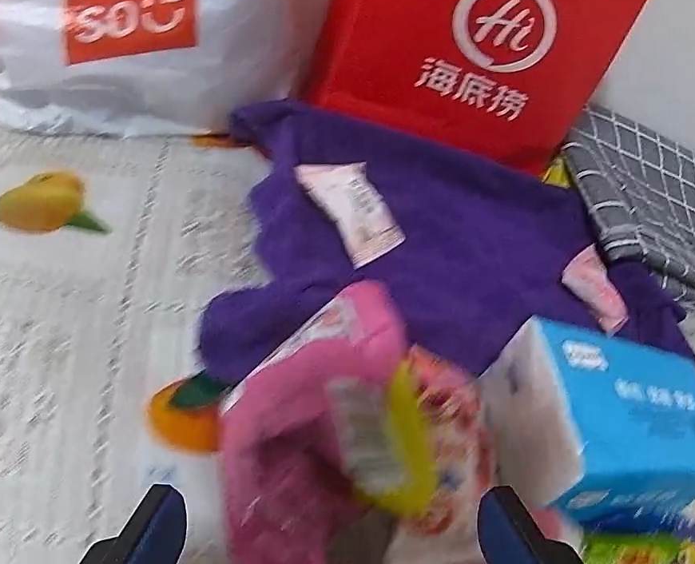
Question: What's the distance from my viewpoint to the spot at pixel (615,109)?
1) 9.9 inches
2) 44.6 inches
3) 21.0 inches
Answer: 3)

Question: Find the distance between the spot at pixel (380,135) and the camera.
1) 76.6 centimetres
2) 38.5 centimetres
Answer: 2)

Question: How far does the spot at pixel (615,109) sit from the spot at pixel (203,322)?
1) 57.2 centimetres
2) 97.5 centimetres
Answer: 1)

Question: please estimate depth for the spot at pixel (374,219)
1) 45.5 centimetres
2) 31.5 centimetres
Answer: 2)

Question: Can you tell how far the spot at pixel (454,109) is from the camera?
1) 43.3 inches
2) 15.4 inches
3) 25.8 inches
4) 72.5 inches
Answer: 2)

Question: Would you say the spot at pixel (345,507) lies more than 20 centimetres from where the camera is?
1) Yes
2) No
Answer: 2)

